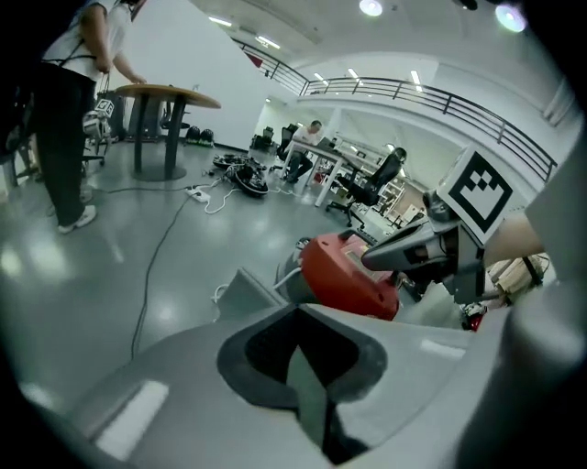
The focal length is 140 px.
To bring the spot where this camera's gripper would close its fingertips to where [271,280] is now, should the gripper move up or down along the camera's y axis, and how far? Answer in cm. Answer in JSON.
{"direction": "down", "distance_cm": 16.3}

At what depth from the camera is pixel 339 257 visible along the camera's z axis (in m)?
0.20

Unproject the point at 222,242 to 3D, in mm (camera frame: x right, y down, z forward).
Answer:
(-381, 39, 680)

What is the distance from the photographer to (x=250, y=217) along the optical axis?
0.97m

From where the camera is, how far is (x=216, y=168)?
61.18 inches

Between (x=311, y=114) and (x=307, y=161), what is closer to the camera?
(x=307, y=161)

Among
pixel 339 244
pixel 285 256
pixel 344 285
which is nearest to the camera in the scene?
pixel 344 285

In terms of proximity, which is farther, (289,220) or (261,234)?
(289,220)

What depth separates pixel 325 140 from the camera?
186.0 cm

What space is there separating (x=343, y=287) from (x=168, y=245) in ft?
2.40

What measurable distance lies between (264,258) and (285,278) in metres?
0.51

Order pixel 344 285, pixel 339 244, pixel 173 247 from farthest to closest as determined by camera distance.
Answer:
pixel 173 247
pixel 339 244
pixel 344 285

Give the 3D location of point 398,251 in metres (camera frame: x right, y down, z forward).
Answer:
(0.111, 0.018, 0.128)

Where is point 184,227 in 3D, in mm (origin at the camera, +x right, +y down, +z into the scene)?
(-595, -40, 634)

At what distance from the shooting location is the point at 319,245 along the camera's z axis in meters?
0.21

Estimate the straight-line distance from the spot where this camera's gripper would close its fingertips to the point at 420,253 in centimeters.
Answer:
12.8

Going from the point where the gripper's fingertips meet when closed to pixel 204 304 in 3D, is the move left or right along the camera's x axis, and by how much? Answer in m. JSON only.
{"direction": "left", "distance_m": 0.332}

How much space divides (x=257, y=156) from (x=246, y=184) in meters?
2.91

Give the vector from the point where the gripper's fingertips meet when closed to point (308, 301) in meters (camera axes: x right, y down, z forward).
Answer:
(0.014, 0.055, 0.100)

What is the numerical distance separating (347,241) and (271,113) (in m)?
6.29

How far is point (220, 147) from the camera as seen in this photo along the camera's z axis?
2.80 meters

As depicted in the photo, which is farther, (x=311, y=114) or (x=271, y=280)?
(x=311, y=114)

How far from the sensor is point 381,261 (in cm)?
15.0

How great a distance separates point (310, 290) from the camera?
0.21 meters

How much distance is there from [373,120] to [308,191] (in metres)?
2.84

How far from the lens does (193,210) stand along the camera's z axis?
765 mm

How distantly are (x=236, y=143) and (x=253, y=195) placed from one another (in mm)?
2840
